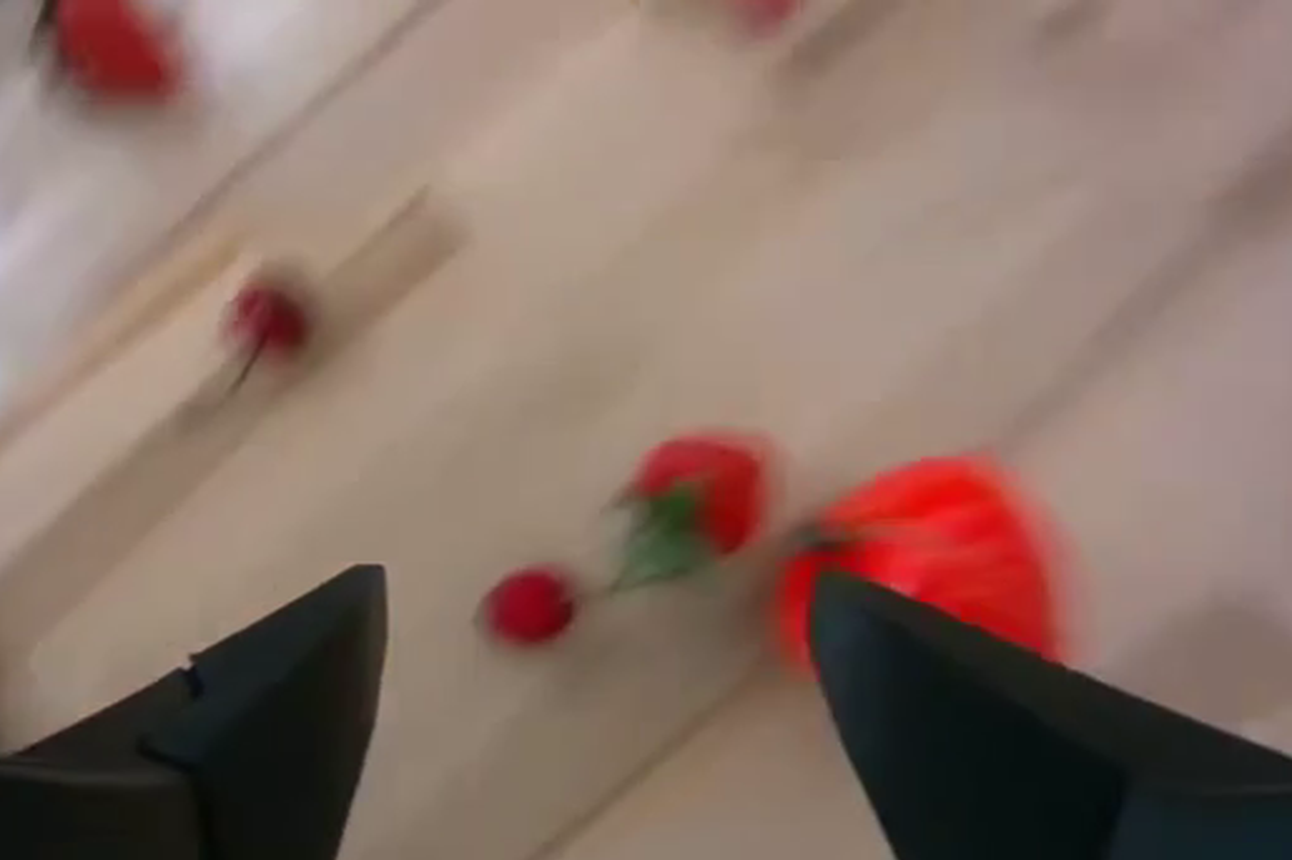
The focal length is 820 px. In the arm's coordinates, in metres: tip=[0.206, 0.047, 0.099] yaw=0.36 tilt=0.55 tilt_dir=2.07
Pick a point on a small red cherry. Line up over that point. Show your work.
Small red cherry: pixel (528, 610)
Where the gripper would land: (602, 612)
Error right in the picture ≈ -0.020 m
Error up in the picture ≈ 0.001 m
Picture right, in the arm's axes = (cos(yaw), sin(yaw)) = (cos(0.36), sin(0.36)) = (0.936, 0.352)
Picture up, in the arm's axes = (-sin(yaw), cos(yaw)) = (-0.352, 0.936)
Move = error right × picture right + error up × picture up = -0.020 × (0.936, 0.352) + 0.001 × (-0.352, 0.936) = (-0.019, -0.006) m
Goal = tip + move = (0.206, 0.047) + (-0.019, -0.006) = (0.187, 0.041) m
Distance to move = √((-0.019)² + (-0.006)²) = 0.01992 m
Lined up already (within 0.02 m)? 0.01992 < 0.02, so yes
